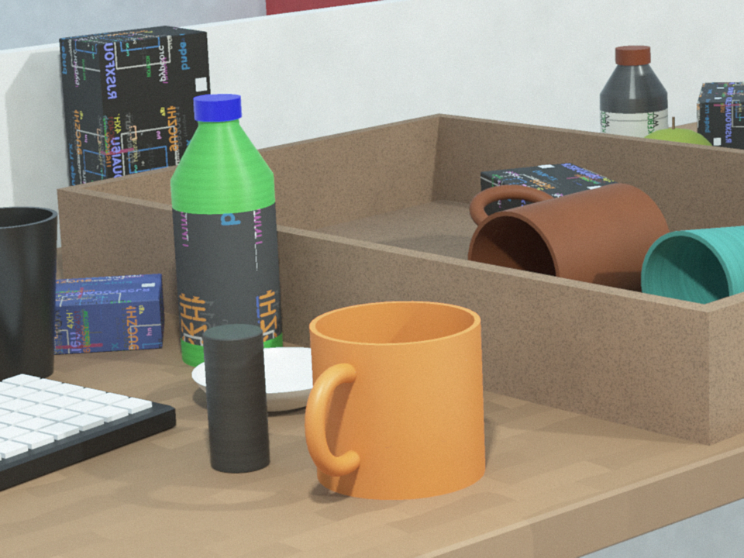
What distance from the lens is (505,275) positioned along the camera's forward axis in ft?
4.117

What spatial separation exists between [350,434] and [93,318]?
0.352 meters

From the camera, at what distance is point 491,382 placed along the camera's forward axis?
1281 millimetres

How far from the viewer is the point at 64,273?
62.58 inches

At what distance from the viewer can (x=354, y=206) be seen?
177.0cm

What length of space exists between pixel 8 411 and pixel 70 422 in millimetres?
48

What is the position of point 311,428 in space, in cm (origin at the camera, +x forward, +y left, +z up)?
(106.8, 3.0, -7.5)

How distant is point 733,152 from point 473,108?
447 mm

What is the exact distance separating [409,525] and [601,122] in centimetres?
81.0

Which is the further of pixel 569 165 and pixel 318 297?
pixel 569 165

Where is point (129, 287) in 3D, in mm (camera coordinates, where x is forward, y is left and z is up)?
(1442, 163, -5)

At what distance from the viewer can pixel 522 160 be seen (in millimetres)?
1763

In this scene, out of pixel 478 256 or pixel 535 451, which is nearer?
pixel 535 451

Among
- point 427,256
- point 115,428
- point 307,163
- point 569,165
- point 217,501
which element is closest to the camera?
point 217,501

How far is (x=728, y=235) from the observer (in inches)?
53.14

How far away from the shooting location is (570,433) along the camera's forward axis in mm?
1198

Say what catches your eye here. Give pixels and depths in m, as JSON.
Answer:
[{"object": "cylinder", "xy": [236, 398], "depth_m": 1.145}, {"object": "bottle", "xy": [224, 230], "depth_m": 1.336}]

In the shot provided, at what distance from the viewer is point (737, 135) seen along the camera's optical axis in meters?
1.870
